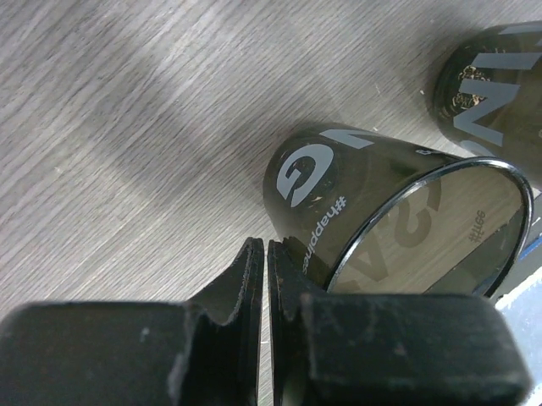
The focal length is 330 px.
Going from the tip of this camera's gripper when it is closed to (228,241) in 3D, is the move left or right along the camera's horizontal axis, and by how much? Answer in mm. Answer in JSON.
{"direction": "left", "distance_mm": 22}

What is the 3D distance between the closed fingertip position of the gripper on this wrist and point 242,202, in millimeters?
40

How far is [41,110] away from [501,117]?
0.193m

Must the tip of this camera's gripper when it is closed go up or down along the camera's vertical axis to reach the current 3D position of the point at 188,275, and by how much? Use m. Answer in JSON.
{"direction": "down", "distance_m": 0.023}

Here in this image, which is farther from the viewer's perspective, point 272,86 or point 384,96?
point 384,96

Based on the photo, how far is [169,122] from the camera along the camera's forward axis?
0.148 m

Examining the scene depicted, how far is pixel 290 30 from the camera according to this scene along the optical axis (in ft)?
0.489

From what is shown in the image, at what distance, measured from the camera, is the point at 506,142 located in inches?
5.81

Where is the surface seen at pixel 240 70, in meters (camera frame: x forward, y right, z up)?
(0.149, -0.014, 0.060)

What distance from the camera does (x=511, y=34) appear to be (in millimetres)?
154

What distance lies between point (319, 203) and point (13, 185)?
0.126 metres

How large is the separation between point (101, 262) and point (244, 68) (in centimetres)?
11.9

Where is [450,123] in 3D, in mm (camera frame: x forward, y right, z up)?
(179, 97, 44)

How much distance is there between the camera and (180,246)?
0.181 meters

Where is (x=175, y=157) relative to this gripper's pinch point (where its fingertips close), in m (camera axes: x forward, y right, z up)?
(0.008, -0.042, 0.040)

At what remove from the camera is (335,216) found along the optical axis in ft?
0.353

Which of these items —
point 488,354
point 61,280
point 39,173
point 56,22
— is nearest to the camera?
point 488,354

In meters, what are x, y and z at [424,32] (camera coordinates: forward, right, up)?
(0.174, 0.081, 0.091)

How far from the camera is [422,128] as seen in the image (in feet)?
0.670

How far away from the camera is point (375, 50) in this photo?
0.169m

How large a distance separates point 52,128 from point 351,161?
0.119 metres

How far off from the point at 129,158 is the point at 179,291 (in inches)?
3.37

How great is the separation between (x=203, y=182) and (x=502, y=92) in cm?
14.3

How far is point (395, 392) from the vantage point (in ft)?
0.095

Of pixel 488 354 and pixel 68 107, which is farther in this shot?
pixel 68 107

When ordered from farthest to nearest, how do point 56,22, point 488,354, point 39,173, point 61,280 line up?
point 61,280 > point 39,173 > point 56,22 > point 488,354

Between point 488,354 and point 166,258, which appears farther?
point 166,258
